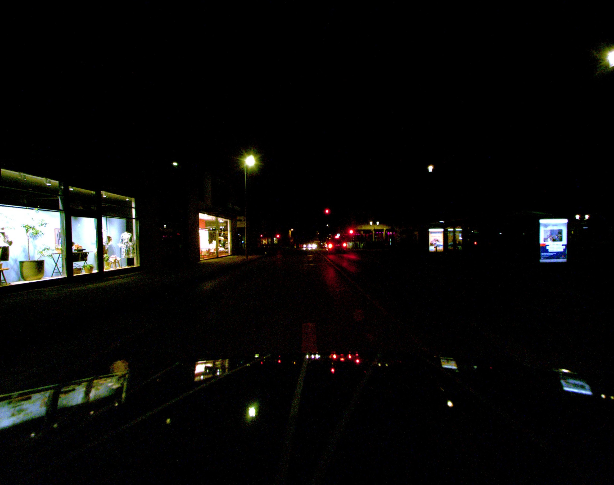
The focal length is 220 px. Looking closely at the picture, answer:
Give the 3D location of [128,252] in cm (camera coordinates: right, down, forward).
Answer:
(-829, 34, 995)

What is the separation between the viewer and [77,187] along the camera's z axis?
765 centimetres

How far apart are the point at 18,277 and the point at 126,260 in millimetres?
3256

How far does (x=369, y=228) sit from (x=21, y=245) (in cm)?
3733

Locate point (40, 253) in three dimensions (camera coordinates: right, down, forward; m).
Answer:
(-9.03, 0.29, 7.29)

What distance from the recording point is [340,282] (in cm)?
833

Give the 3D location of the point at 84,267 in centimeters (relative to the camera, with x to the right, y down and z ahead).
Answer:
(-895, 91, 863)

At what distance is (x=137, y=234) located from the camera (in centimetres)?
1021

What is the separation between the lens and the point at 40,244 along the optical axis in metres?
7.28

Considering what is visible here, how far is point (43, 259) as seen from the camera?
7.23 meters

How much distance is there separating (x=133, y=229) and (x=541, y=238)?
1844cm

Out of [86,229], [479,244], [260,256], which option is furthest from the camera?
[260,256]

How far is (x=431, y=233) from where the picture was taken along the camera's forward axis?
17.7 metres

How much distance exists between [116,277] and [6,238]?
331 cm

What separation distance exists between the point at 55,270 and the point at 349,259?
51.1 feet

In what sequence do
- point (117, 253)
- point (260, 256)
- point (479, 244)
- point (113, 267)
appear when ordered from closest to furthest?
1. point (113, 267)
2. point (117, 253)
3. point (479, 244)
4. point (260, 256)

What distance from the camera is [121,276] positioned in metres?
9.31

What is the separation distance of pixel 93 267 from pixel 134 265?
226cm

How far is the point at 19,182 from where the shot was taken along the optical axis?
6.36 meters

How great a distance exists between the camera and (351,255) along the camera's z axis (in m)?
21.6

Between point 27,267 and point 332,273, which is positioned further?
point 332,273

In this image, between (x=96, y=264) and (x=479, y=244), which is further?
(x=479, y=244)

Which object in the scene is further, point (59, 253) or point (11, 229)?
point (59, 253)
